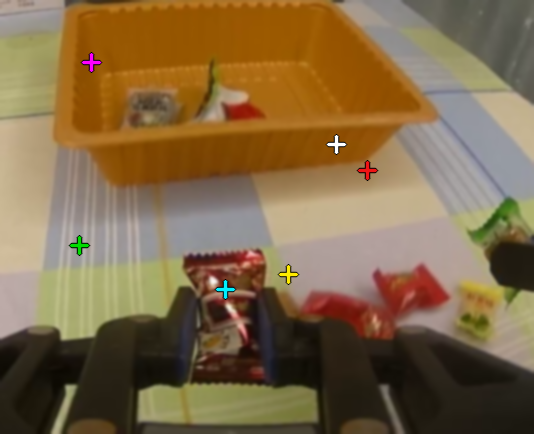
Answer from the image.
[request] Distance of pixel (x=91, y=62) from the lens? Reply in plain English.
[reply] It's 38.9 centimeters away.
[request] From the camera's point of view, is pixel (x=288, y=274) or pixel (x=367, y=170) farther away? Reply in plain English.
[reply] Pixel (x=367, y=170), I'd say.
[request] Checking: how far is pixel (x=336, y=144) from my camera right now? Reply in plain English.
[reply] Somewhere near 34.6 centimeters.
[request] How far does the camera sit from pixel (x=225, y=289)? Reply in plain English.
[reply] Somewhere near 15.5 centimeters.
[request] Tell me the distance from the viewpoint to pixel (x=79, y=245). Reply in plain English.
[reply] Maybe 28.3 centimeters.
